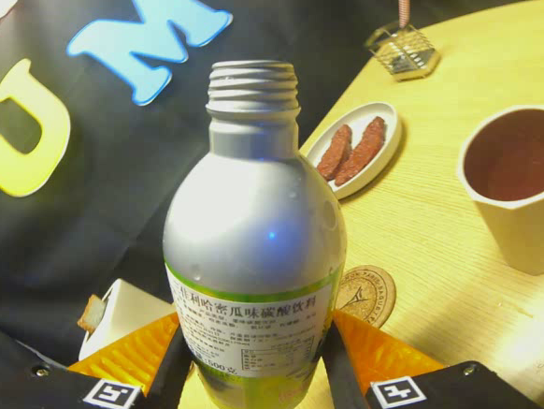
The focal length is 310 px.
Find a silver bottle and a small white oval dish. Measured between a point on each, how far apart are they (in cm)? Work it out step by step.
Silver bottle: at (254, 243), depth ≈ 8.2 cm
Small white oval dish: at (358, 117), depth ≈ 56.3 cm
Gap in the image plane ≈ 27.0 cm
Depth gap = 56.3 − 8.2 = 48.1 cm
Total distance = √(gap in the image plane² + depth gap²) = √(27.0² + 48.1²) = 55.2 cm
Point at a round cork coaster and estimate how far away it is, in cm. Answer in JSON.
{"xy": [366, 284], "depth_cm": 28.7}
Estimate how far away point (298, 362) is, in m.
0.106
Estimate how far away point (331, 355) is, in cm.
10.9
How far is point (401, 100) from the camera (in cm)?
50.9
